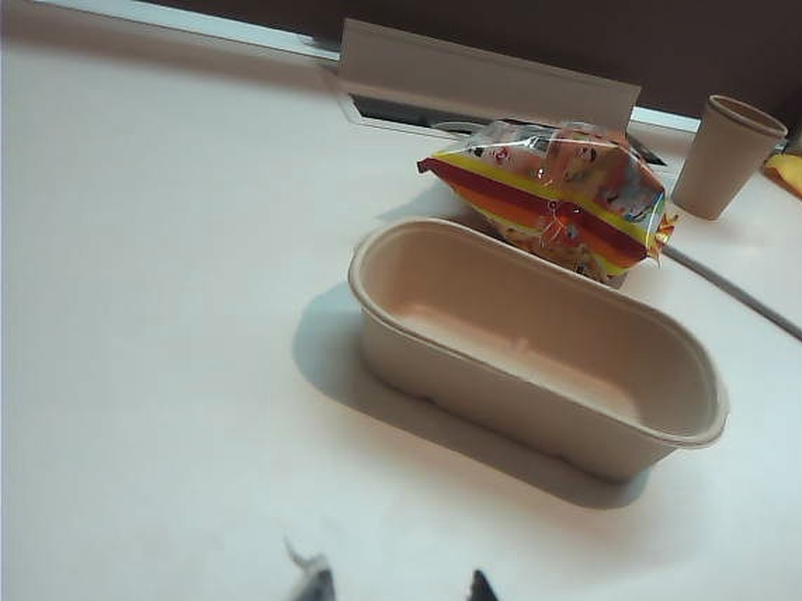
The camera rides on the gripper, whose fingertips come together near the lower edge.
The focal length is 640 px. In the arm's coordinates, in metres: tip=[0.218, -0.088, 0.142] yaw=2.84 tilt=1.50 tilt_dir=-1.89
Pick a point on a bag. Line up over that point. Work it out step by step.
Bag: at (554, 197)
Spot straight below the gripper: below the picture
Gap right in the picture ~ 0.080 m
Gap up in the picture ~ 0.339 m
Picture right, in the arm's axes = (cos(yaw), sin(yaw)) = (cos(2.84), sin(2.84)) = (-0.955, 0.297)
Picture up, in the arm's axes = (-sin(yaw), cos(yaw)) = (-0.297, -0.955)
Move = gap right * picture right + gap up * picture up = 0.080 * (-0.955, 0.297) + 0.339 * (-0.297, -0.955) = (-0.177, -0.300) m
New position = tip + move = (0.218, -0.088) + (-0.177, -0.300) = (0.041, -0.388) m
Distance to move = sqrt((-0.177)**2 + (-0.300)**2) = 0.348 m
Already lined up (within 0.02 m)? 0.348 >= 0.02, so no
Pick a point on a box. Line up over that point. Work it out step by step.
Box: at (465, 386)
Spot straight below the gripper: below the picture
Gap right in the picture ~ 0.032 m
Gap up in the picture ~ 0.169 m
Picture right, in the arm's axes = (cos(yaw), sin(yaw)) = (cos(2.84), sin(2.84)) = (-0.955, 0.297)
Picture up, in the arm's axes = (-sin(yaw), cos(yaw)) = (-0.297, -0.955)
Move = gap right * picture right + gap up * picture up = 0.032 * (-0.955, 0.297) + 0.169 * (-0.297, -0.955) = (-0.081, -0.152) m
New position = tip + move = (0.218, -0.088) + (-0.081, -0.152) = (0.137, -0.240) m
Distance to move = sqrt((-0.081)**2 + (-0.152)**2) = 0.172 m
Already lined up (within 0.02 m)? 0.172 >= 0.02, so no
